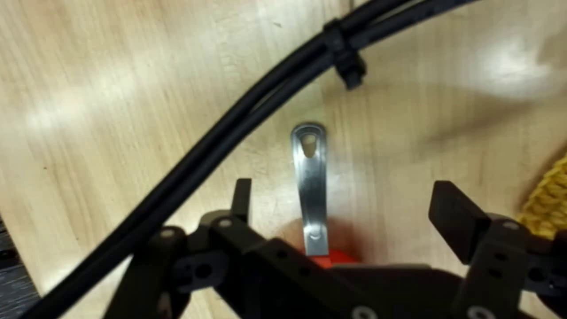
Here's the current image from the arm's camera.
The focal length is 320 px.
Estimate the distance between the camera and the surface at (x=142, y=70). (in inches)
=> About 7.5 inches.
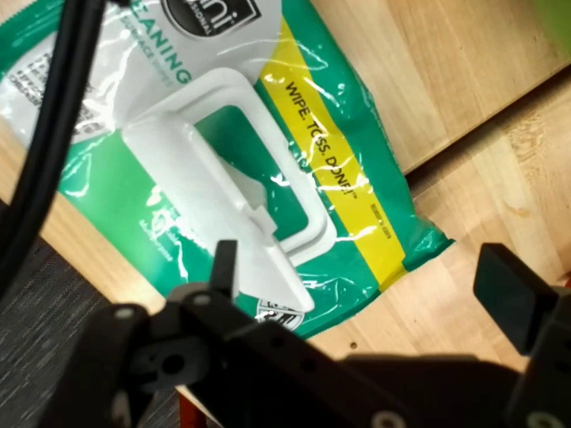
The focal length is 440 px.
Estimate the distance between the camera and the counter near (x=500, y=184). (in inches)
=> About 12.0 inches.
